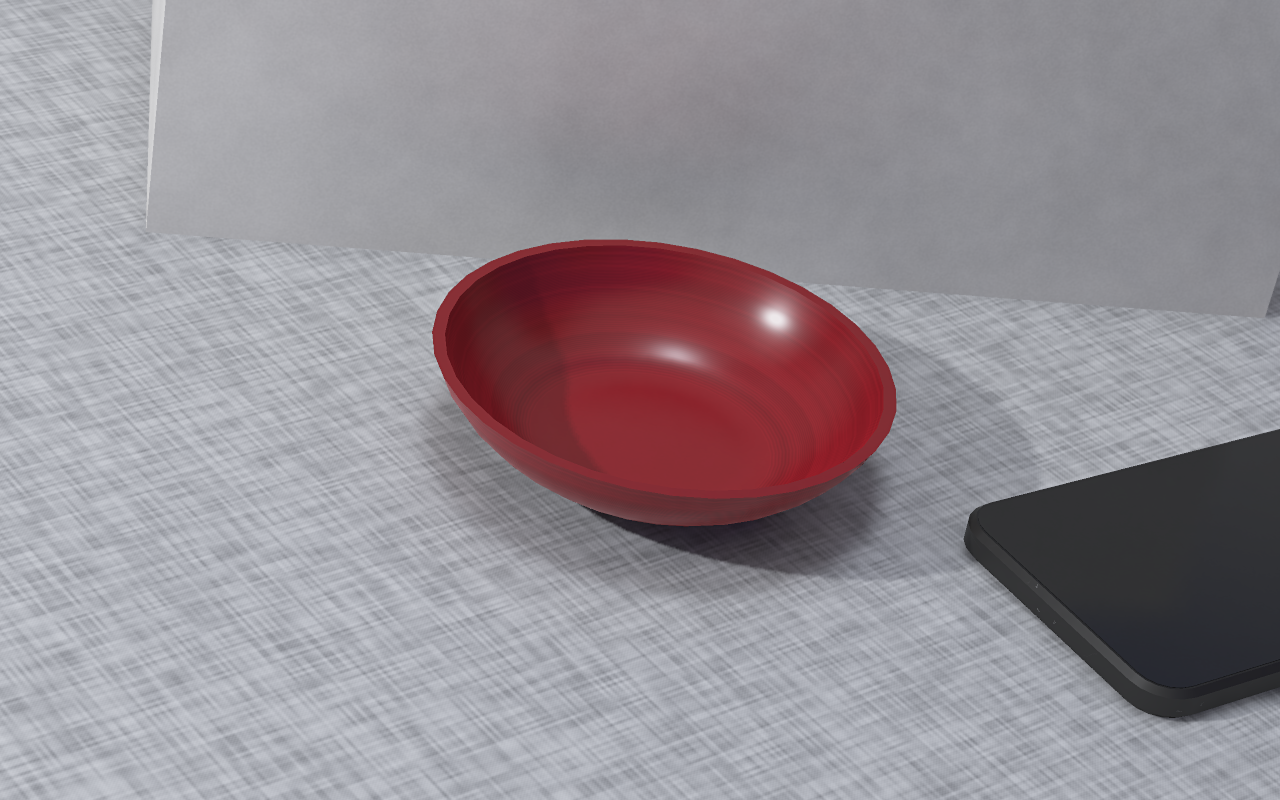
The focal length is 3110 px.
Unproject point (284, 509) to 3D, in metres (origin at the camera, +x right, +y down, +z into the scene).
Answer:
(-0.080, 0.025, 0.698)

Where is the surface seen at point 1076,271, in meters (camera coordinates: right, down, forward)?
(0.116, -0.034, 0.828)

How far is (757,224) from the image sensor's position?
31.82 inches

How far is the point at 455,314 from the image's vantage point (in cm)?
73.2

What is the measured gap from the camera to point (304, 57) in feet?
2.51

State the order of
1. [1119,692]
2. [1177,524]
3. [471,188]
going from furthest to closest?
[471,188], [1177,524], [1119,692]

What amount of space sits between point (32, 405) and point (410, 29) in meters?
0.13

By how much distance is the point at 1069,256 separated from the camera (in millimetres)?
825

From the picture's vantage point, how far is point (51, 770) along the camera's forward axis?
613 millimetres

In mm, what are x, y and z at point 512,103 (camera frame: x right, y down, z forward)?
(-32, -74, 780)

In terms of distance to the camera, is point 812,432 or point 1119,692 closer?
point 1119,692

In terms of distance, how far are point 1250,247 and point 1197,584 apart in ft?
0.47

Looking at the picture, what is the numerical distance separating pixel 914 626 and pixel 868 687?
1.07 inches

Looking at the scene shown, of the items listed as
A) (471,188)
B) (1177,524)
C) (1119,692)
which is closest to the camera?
(1119,692)

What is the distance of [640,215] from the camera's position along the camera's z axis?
0.80 m

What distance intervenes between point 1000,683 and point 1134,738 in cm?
3.2

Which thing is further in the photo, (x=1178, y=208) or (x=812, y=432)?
(x=1178, y=208)

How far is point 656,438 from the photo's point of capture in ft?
2.42

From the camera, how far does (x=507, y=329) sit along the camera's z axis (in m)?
0.75

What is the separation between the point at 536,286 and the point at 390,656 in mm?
131

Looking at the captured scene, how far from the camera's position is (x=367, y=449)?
0.72 meters

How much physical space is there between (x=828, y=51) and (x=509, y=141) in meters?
0.08

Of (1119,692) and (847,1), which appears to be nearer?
(1119,692)
